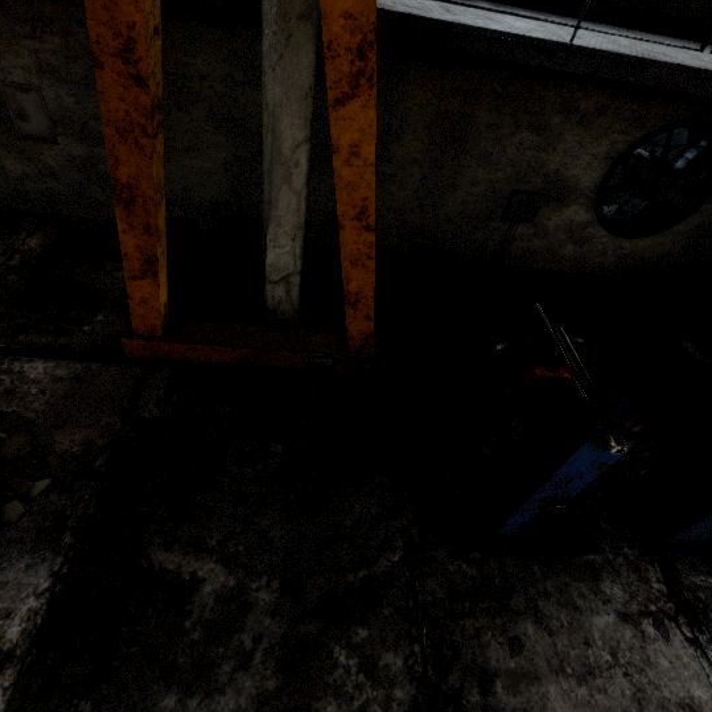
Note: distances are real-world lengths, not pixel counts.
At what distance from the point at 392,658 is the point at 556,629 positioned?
1.69 m

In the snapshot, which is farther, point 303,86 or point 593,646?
point 593,646

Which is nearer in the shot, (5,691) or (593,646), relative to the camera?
(5,691)

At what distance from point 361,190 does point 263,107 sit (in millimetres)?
1354

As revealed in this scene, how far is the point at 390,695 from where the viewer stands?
3.71m

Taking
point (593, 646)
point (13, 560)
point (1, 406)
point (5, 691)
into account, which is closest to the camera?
point (5, 691)

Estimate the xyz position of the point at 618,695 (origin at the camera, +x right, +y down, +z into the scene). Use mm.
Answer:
(2402, 3085, 3975)

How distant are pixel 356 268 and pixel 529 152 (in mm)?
4916

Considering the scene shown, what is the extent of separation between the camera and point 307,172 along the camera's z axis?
167 inches

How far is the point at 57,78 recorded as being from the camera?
19.9 ft

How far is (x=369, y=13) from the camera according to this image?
2368 millimetres

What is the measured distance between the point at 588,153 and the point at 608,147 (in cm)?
32

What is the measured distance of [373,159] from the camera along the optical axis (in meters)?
3.15

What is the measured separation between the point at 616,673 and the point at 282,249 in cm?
544

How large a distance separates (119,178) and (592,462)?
4.40m

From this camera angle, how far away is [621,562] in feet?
15.9

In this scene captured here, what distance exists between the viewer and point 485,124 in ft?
22.2

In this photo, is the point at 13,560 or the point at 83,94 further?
the point at 83,94

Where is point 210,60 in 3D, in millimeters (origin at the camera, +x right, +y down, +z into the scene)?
(-2103, -4304, 5972)

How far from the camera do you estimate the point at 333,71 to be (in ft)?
8.63

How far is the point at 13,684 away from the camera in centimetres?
339

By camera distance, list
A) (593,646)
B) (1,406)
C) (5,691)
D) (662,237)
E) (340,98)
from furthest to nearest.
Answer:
(662,237)
(1,406)
(593,646)
(5,691)
(340,98)

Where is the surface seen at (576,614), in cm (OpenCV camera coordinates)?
(224, 261, 438)
